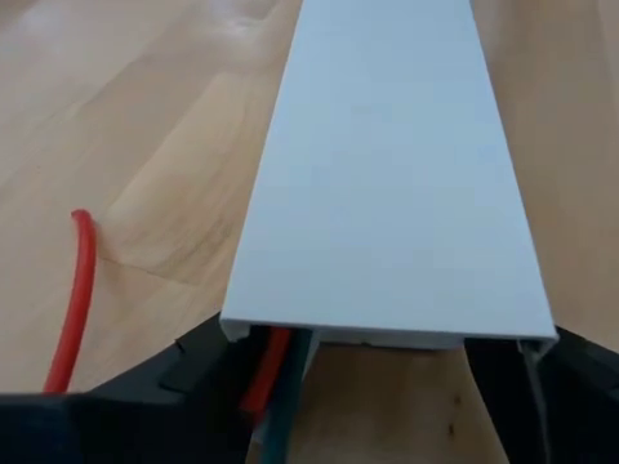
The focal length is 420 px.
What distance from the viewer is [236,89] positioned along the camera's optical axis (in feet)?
0.612

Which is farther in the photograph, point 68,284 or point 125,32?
point 125,32

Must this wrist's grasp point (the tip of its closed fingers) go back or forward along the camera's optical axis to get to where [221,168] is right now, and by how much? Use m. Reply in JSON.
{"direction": "forward", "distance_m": 0.048}

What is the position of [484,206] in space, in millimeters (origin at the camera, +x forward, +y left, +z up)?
(80, -35, 5)

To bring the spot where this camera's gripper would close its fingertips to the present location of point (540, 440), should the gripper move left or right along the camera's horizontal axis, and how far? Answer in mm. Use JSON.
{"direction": "right", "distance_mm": 25}

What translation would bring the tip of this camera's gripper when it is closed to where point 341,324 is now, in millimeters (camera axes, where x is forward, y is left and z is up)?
(-43, 11, 6)

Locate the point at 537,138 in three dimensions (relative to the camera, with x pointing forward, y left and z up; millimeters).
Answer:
(164, -92, 38)

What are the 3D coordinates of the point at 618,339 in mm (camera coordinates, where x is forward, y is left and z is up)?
(111, -86, -30)

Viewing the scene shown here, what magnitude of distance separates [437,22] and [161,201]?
10.7 centimetres

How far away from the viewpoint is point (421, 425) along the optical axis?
0.102 metres

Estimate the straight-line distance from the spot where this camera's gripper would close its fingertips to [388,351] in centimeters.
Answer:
1.5

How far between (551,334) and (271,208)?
0.053 m

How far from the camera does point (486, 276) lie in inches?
2.75

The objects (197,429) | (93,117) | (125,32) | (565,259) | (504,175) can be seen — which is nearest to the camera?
(197,429)

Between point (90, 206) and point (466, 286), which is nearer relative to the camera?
point (466, 286)

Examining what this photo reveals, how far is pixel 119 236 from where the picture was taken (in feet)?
0.454

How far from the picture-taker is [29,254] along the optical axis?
135 millimetres

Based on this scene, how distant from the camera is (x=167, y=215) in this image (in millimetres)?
143

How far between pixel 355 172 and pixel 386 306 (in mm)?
32

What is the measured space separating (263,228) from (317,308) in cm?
2.0

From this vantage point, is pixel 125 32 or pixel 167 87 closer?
pixel 167 87

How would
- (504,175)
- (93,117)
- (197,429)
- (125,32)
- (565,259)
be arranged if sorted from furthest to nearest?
(125,32)
(93,117)
(565,259)
(504,175)
(197,429)

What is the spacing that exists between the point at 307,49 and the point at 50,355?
0.357ft

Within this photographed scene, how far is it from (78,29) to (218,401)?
0.756ft

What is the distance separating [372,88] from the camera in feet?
0.347

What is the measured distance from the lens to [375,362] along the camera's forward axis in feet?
0.368

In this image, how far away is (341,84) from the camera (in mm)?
107
